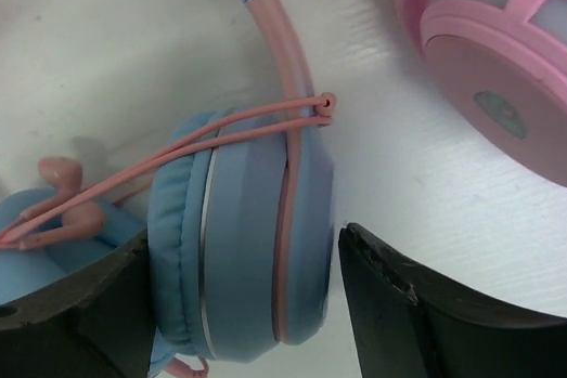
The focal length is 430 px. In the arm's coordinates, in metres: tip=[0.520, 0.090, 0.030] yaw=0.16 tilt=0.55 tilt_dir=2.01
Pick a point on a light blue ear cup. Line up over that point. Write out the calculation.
Light blue ear cup: pixel (7, 275)
Where the gripper would land: (250, 234)
Gap right in the image: about -0.075 m
Gap up in the image: about -0.007 m
Image right, in the arm's axes = (cos(yaw), sin(yaw)) = (cos(0.16), sin(0.16)) = (0.987, 0.159)
Image up, in the arm's axes = (-sin(yaw), cos(yaw)) = (-0.159, 0.987)
Move = gap right * image right + gap up * image up = -0.075 * (0.987, 0.159) + (-0.007) * (-0.159, 0.987) = (-0.073, -0.019) m
Target = tip + move = (0.520, 0.090) + (-0.073, -0.019) = (0.447, 0.071) m
Length of the move = sqrt((-0.073)^2 + (-0.019)^2) = 0.075 m
Lined up already (within 0.02 m)? 0.075 >= 0.02, so no
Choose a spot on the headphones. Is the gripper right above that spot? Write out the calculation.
Headphones: pixel (240, 223)
Where the gripper would land: (250, 234)
Gap right in the image: about 0.003 m
Gap up in the image: about 0.019 m
Image right, in the arm's axes = (cos(yaw), sin(yaw)) = (cos(0.16), sin(0.16)) = (0.987, 0.159)
Image up, in the arm's axes = (-sin(yaw), cos(yaw)) = (-0.159, 0.987)
Move = gap right * image right + gap up * image up = 0.003 * (0.987, 0.159) + 0.019 * (-0.159, 0.987) = (0.000, 0.019) m
Target = tip + move = (0.520, 0.090) + (0.000, 0.019) = (0.520, 0.109) m
Length of the move = sqrt(0.000^2 + 0.019^2) = 0.019 m
Lined up (within 0.02 m)? 0.019 < 0.02, so yes
